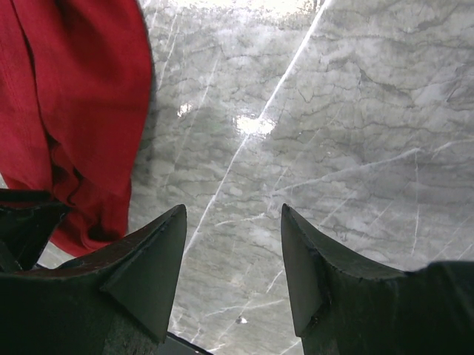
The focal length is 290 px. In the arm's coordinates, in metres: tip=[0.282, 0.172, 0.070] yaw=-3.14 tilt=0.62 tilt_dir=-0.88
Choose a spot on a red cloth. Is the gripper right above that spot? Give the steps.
Red cloth: at (76, 58)
Spot straight below the gripper: (270, 172)
Error right in the image ≈ -0.121 m
Error up in the image ≈ 0.071 m
Image right, in the arm's axes = (cos(yaw), sin(yaw)) = (cos(-3.14), sin(-3.14)) = (-1.000, -0.002)
Image up, in the arm's axes = (-sin(yaw), cos(yaw)) = (0.002, -1.000)
Move = error right × image right + error up × image up = -0.121 × (-1.000, -0.002) + 0.071 × (0.002, -1.000) = (0.121, -0.071) m
New position = tip + move = (0.282, 0.172) + (0.121, -0.071) = (0.403, 0.101) m
Distance to move = √(0.121² + (-0.071)²) = 0.140 m
Lined up (within 0.02 m)? 0.140 ≥ 0.02, so no
